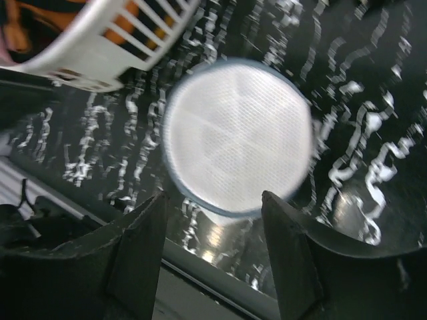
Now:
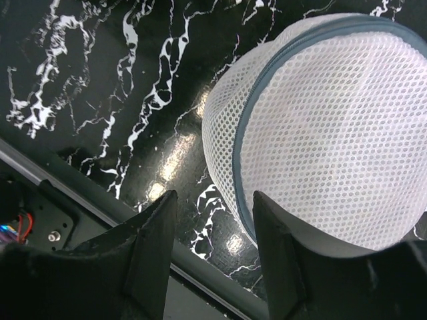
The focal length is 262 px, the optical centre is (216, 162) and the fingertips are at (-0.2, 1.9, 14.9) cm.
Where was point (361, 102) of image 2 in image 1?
[239, 105]
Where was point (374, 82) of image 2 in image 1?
[242, 92]
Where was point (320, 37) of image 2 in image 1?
[196, 75]
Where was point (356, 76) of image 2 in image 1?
[229, 90]
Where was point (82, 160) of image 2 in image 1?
[107, 194]
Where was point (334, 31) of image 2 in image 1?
[204, 71]
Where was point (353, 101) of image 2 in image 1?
[234, 105]
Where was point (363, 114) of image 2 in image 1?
[243, 111]
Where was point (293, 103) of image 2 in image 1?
[195, 112]
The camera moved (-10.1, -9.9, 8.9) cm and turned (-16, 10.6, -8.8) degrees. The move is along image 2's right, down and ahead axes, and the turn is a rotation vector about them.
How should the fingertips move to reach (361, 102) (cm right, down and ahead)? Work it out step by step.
In image 1: (239, 105)
Lens distortion: small
Without the rotation = (239, 105) rotated by (16, -10.6, 8.8) degrees = (206, 22)
Shift in x = 206 − 361 = -155 px
Pixels from centre = 206 − 216 = -10 px
Depth = (focal length × move right − pixels from centre × move ahead) ÷ shift = (262 × (-10.1) − (-10) × 8.9) ÷ (-155) = (-2646.2 − (-89)) ÷ (-155) = -2557.2 ÷ (-155) = 16.5 cm
Right of the camera = (x − centre x) × depth ÷ focal length = (361 − 216) × 16.5 ÷ 262 = 9.1 cm
Down from the camera = (y − centre y) × depth ÷ focal length = (102 − 162) × 16.5 ÷ 262 = -3.8 cm
Offset = (right, down, depth) − fingertips = (9.1, -3.8, 16.5) − (-0.2, 1.9, 14.9) = (9.3, -5.7, 1.6) cm
Between the fingers? no
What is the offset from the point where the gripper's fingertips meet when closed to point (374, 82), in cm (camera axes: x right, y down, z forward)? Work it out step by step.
In image 1: (242, 92)
Lens distortion: small
Without the rotation = (242, 92) rotated by (16, -10.6, 8.8) degrees = (211, 7)
Shift in x = 211 − 374 = -163 px
Pixels from centre = 211 − 216 = -5 px
Depth = (focal length × move right − pixels from centre × move ahead) ÷ shift = (262 × (-10.1) − (-5) × 8.9) ÷ (-163) = (-2646.2 − (-44.5)) ÷ (-163) = -2601.7 ÷ (-163) = 16.0 cm
Right of the camera ≈ 9.8 cm
Down from the camera ≈ -5.0 cm
Offset = (right, down, depth) − fingertips = (9.8, -5.0, 16.0) − (-0.2, 1.9, 14.9) = (10.0, -6.9, 1.1) cm
Between the fingers? no
